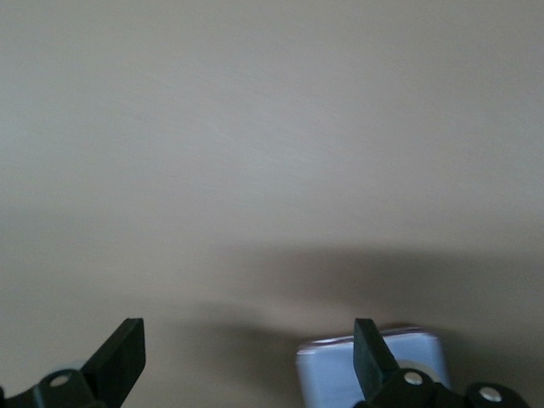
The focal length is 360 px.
Input: In the photo, does the lilac-white phone at (332, 375) appear to the left of the hand?
Output: no
Input: How far forward, along the gripper's axis, is the lilac-white phone at (332, 375) from the tips of the jaws in cm? Leave out the unit.
Output: 3.6
Input: Based on the wrist camera, what up or down move of the end effector aligns it with the lilac-white phone at (332, 375) in cm? Leave out the unit. Use signs: + is up.
Output: -4.7
